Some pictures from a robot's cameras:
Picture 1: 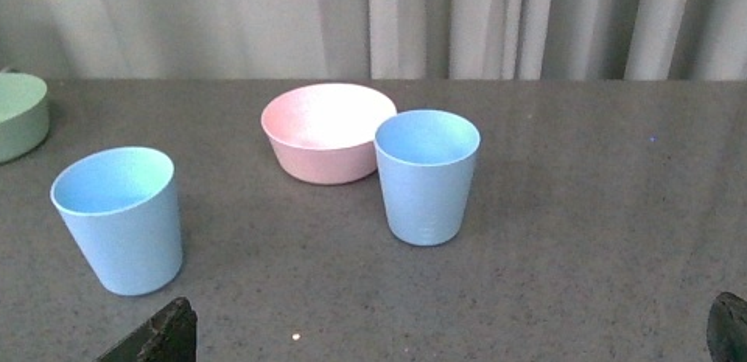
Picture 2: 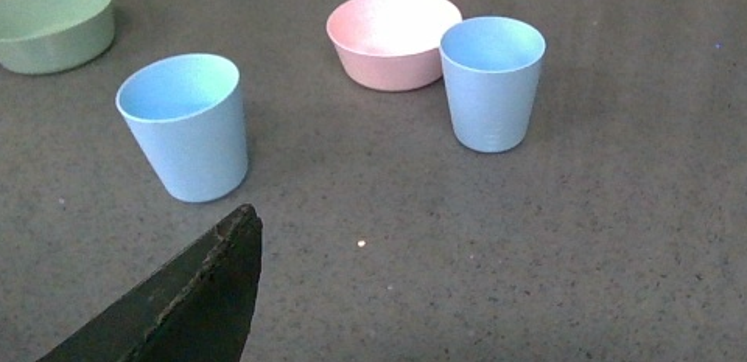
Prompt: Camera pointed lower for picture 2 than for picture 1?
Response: yes

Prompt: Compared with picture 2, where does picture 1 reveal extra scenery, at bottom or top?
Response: top

